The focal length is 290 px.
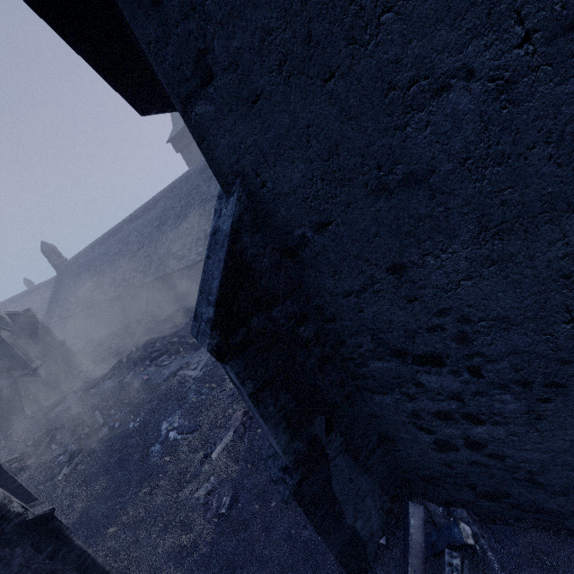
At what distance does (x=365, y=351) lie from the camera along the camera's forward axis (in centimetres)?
300

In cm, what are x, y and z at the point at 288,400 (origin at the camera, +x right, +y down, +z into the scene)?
(1, 113, 286)

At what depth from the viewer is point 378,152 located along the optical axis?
6.51 feet

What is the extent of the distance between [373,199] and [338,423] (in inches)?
97.0

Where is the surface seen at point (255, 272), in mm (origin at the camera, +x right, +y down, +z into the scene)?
(-290, -135, 2611)

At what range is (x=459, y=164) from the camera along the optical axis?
183cm

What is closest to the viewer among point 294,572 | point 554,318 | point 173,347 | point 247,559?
point 554,318

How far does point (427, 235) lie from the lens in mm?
2137

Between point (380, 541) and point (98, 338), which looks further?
point (98, 338)

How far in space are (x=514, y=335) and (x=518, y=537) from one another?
301 cm

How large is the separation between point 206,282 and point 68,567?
18.2 ft

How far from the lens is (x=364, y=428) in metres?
3.48

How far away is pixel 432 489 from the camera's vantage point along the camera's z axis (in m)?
3.77

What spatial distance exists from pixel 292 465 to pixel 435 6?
145 inches

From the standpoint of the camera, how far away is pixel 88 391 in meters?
15.7

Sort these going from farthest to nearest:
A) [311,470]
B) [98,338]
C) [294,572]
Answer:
[98,338]
[294,572]
[311,470]

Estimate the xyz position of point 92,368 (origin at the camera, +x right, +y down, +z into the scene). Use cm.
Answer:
(-1251, 523, 1848)

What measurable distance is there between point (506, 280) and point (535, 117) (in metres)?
1.03

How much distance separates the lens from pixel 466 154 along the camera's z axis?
1786 mm

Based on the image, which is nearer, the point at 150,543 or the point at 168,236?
the point at 150,543

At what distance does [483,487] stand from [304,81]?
178 inches

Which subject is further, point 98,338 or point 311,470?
point 98,338

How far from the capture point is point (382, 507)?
3719mm
